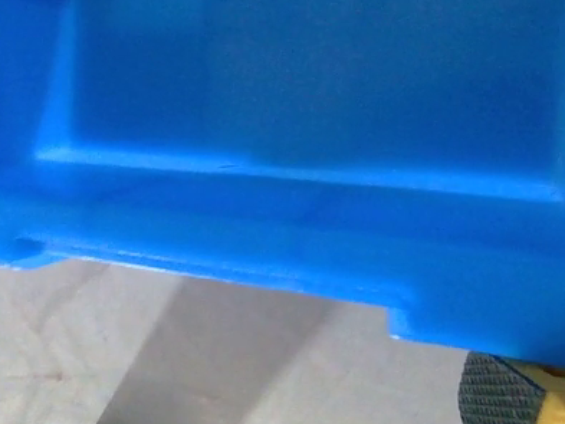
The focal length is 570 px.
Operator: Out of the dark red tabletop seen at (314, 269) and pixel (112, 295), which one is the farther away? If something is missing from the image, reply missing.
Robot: missing
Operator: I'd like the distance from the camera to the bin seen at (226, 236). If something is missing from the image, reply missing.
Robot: 9.2 centimeters
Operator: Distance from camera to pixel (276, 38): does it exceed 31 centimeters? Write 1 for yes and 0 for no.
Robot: 0
